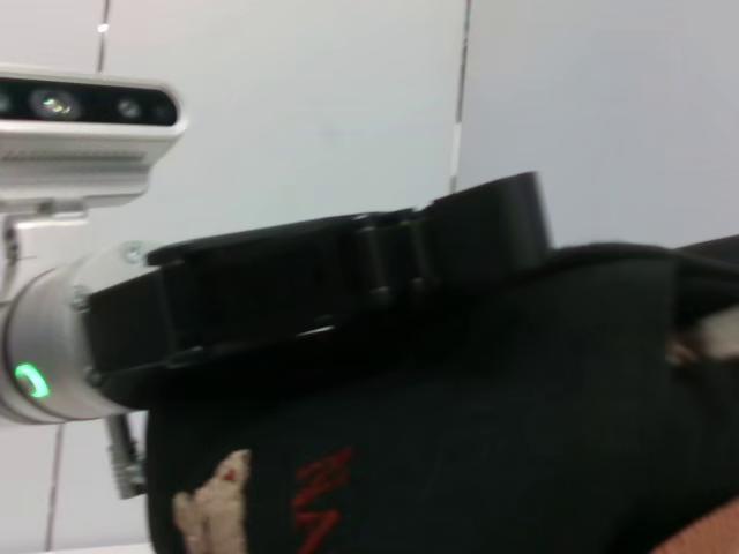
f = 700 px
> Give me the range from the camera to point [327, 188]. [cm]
74.6 cm
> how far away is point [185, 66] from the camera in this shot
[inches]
26.6 in
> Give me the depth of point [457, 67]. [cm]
81.6 cm
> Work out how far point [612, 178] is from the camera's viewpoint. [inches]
24.8 in
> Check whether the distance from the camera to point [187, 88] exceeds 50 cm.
yes
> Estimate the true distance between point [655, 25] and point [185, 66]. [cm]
42.9 cm
